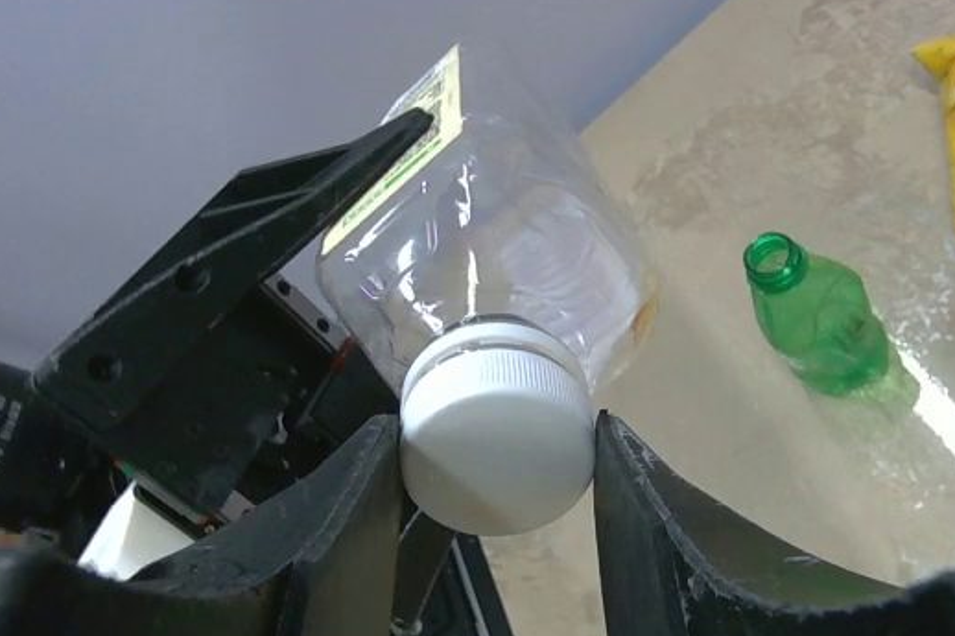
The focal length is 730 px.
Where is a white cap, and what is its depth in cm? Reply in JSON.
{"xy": [498, 415], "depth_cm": 13.3}
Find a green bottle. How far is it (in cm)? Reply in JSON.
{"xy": [813, 310], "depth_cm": 38.9}
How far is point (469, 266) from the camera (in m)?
0.172
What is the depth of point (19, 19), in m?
0.530
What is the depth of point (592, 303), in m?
0.177
